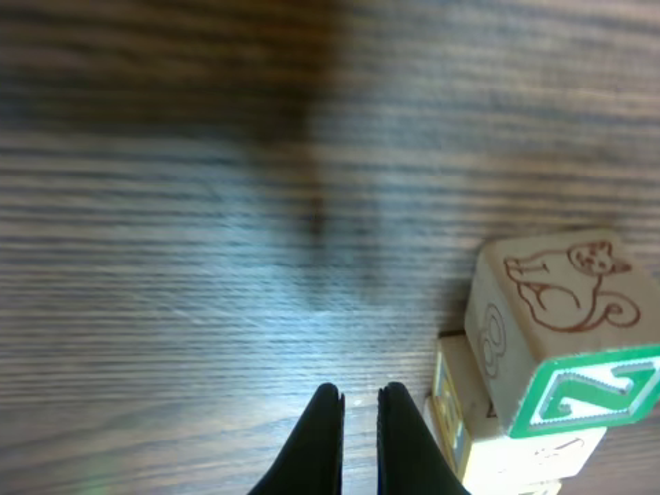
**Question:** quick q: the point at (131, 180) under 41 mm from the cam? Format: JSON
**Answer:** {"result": false}

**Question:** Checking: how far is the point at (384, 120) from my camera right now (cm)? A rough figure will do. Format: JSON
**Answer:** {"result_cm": 7}

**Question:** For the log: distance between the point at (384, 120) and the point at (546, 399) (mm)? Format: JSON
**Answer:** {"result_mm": 59}

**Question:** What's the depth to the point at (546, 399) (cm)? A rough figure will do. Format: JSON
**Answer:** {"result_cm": 8}

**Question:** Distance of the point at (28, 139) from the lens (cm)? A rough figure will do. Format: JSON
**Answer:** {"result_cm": 7}

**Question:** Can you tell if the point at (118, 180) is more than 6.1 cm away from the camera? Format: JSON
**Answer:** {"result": true}

